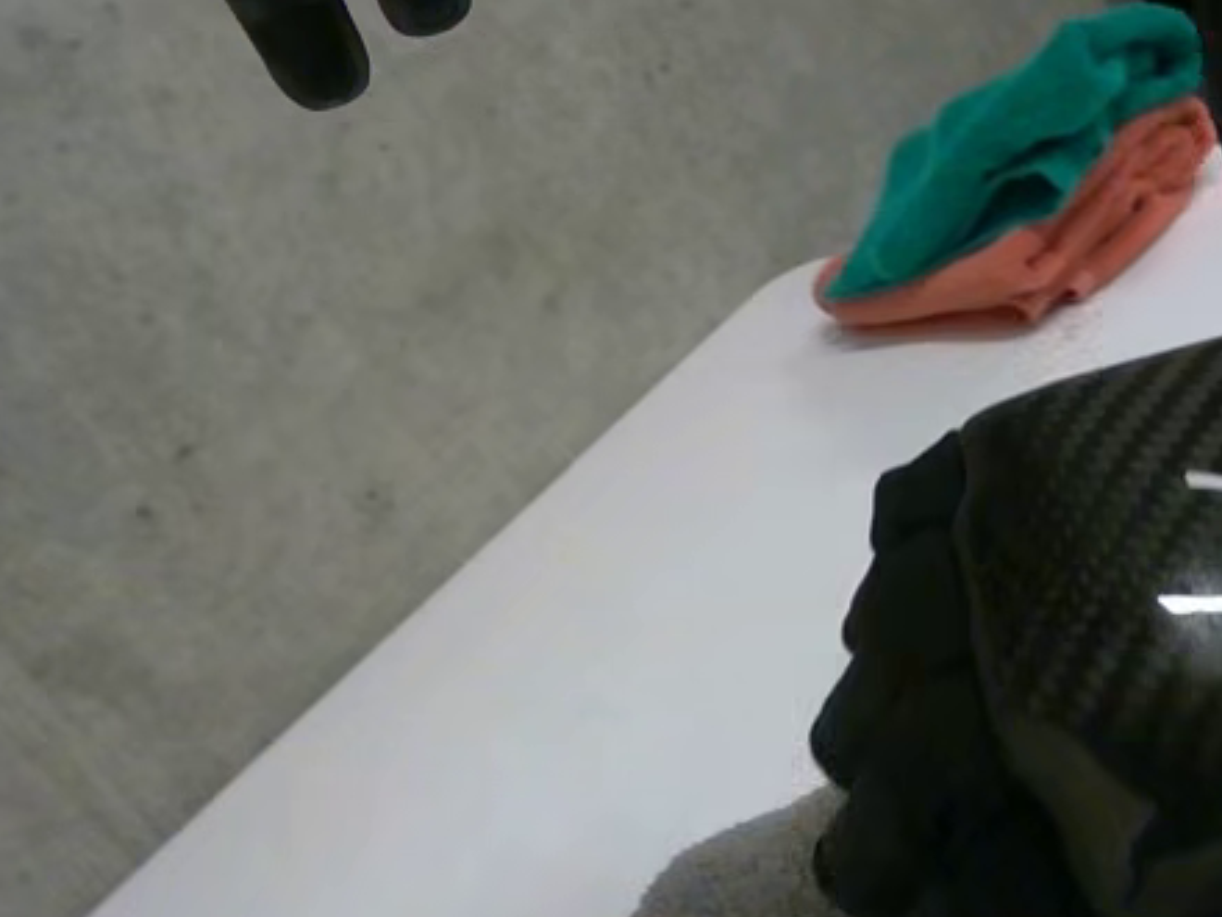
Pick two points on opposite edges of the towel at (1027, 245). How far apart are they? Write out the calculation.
True size ≈ 22.9 cm
Edge pixels: (857, 326), (1201, 164)
Apparent size = √((1201 − 857)² + (326 − 164)²) = 380 px
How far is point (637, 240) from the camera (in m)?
0.899
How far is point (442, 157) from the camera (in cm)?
77.7
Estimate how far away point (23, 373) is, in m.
0.573
